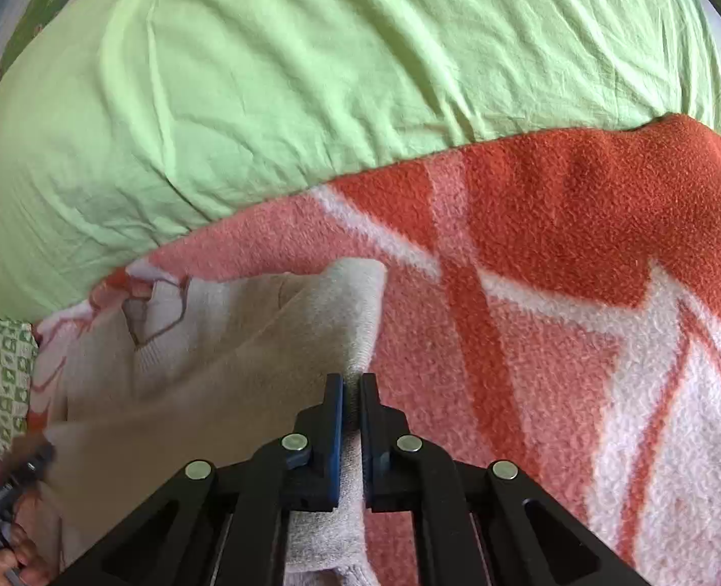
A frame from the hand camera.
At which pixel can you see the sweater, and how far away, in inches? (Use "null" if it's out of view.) (229, 353), 8.8 in
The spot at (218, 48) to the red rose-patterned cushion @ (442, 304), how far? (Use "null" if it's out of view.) null
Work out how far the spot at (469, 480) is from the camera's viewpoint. It's about 2.6 in away.
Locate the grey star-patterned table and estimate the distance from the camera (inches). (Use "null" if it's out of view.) null
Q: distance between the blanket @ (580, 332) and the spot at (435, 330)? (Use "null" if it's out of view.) Around 3.7 in, point to point.
